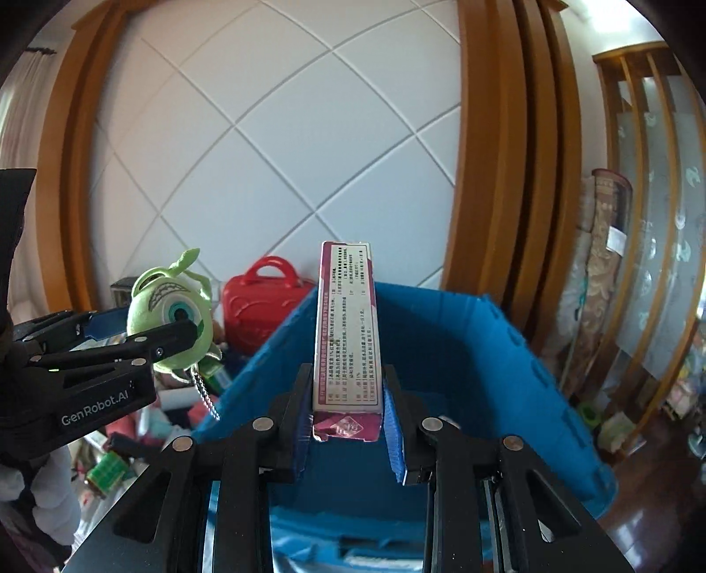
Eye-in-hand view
Of the long pink-and-white carton at (347, 326) and the blue bin at (463, 375), the lower depth value goes to the long pink-and-white carton.
The vector from the blue bin at (463, 375) to the long pink-and-white carton at (347, 326) has a length of 0.587 meters.
Looking through the camera, the surface at (403, 162) is about 0.770 meters away.
For the surface at (478, 251) versus the surface at (406, 273), the deeper object is the surface at (406, 273).
Comparing how far the surface at (441, 355) and the surface at (576, 310) are from the camera, the farther is the surface at (576, 310).
In this image, the depth of the surface at (499, 128) is roughly 0.616 meters.
Going straight from the surface at (499, 128) to the surface at (403, 162) covers 0.339 meters.
